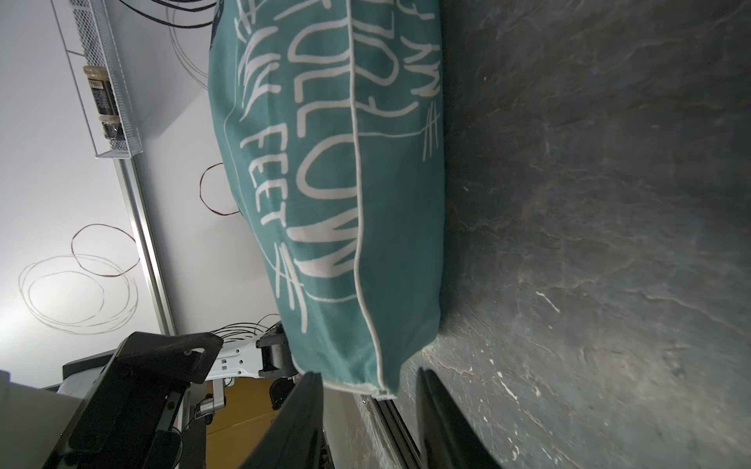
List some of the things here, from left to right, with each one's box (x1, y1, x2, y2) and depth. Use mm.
white wire basket: [55, 0, 143, 159], 430 mm
brown glass jar: [83, 65, 119, 116], 432 mm
teal pillow: [208, 0, 444, 397], 145 mm

